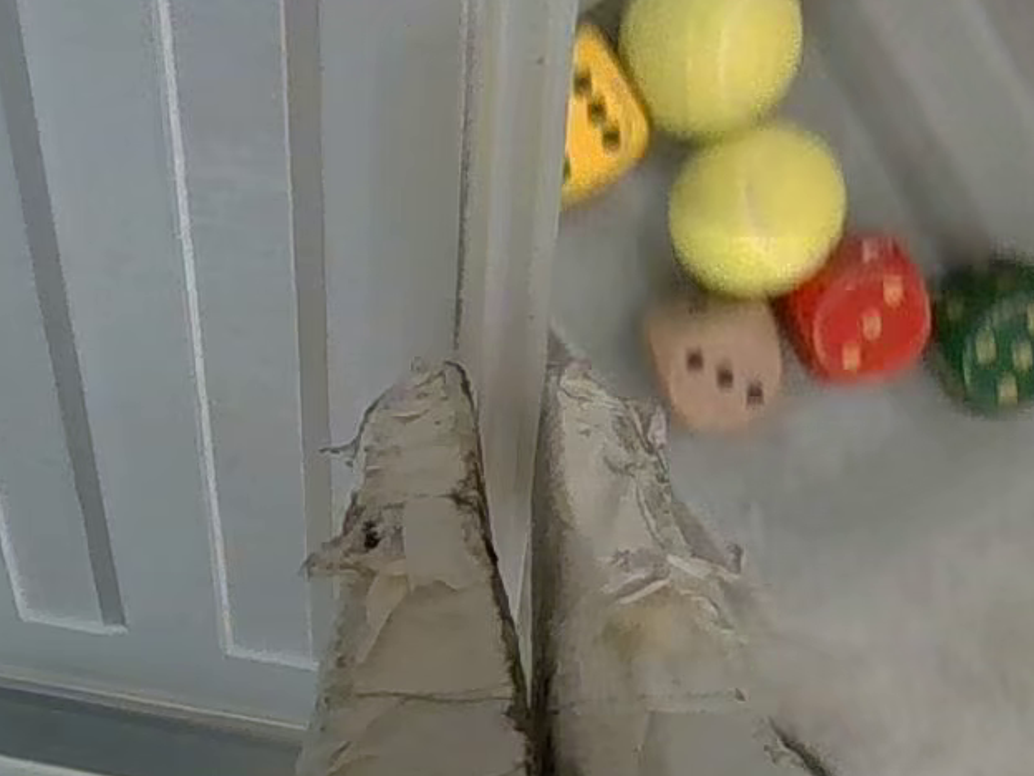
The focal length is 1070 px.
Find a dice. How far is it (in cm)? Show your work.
Location: (859, 304)
Opposite edges: (808, 369), (916, 266)
Size in the image = √((916 − 808)² + (369 − 266)²) = 149 px
True size ≈ 5.5 cm
Depth = focal length × true size ÷ size in the image = 1070 × 5.5 ÷ 149 = 39.5 cm
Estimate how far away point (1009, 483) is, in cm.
49.8
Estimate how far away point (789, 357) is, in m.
0.466
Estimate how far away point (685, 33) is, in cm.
36.0
